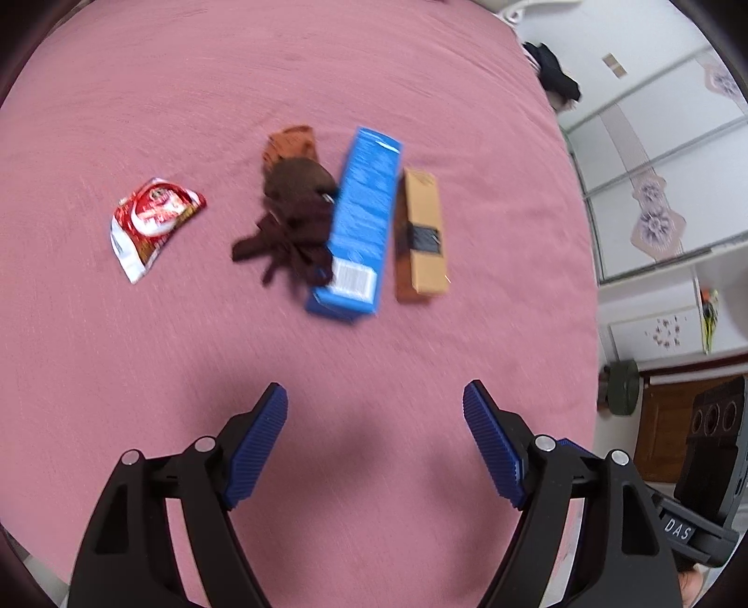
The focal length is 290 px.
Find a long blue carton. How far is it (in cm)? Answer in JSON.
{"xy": [357, 219], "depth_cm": 20.1}
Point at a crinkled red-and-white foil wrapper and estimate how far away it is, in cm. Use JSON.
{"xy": [152, 224], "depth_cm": 17.0}
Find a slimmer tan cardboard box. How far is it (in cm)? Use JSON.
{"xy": [420, 233], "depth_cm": 23.6}
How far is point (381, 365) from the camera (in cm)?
23.6
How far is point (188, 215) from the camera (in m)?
0.190
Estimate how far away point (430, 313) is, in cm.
26.3
